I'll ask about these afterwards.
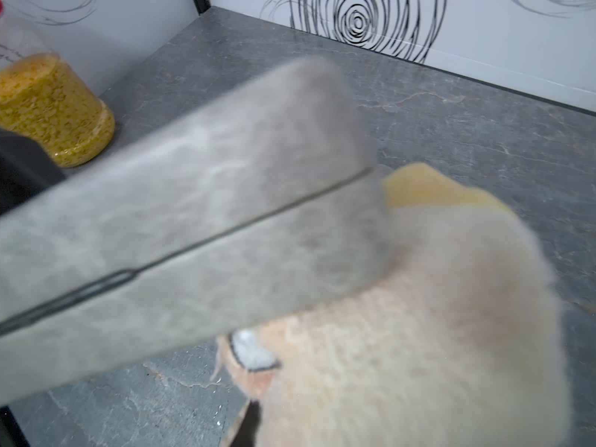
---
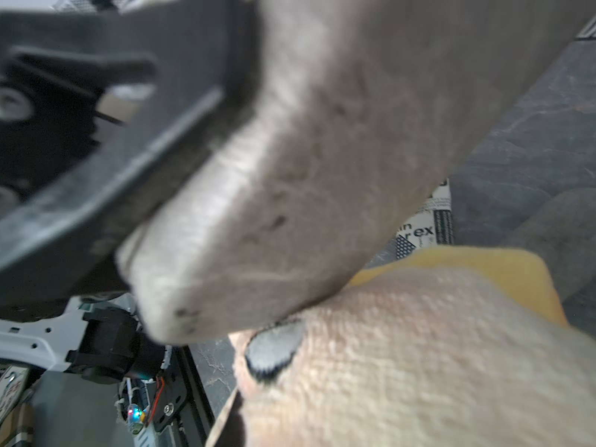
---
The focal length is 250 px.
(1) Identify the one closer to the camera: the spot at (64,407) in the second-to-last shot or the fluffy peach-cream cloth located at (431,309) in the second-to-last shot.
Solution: The fluffy peach-cream cloth located at (431,309) in the second-to-last shot.
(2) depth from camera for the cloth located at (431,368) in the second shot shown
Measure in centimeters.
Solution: 4.9 centimetres.
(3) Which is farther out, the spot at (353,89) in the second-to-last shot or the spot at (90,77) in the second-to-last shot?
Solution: The spot at (90,77) in the second-to-last shot.
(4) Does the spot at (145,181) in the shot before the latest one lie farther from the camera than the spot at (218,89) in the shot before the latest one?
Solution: No.
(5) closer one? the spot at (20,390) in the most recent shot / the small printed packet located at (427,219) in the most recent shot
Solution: The small printed packet located at (427,219) in the most recent shot.
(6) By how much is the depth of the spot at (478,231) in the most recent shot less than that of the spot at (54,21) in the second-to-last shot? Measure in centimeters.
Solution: 15.3 centimetres.
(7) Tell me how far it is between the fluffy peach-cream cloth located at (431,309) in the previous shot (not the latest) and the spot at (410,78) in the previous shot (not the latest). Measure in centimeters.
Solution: 48.3 centimetres.
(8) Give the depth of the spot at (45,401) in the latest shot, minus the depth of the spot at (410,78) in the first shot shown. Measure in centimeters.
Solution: 9.2 centimetres.
